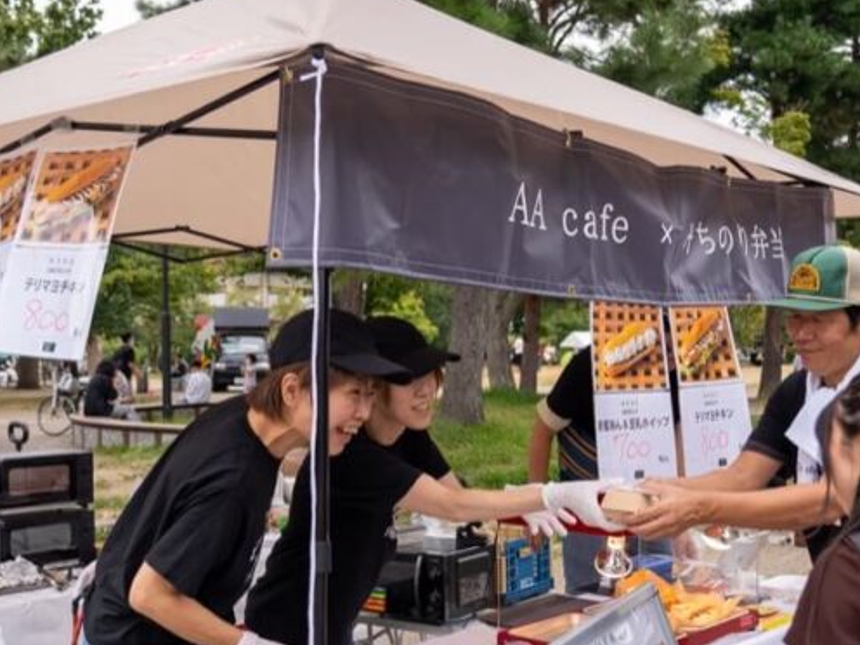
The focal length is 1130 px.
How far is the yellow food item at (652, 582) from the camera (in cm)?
388.3
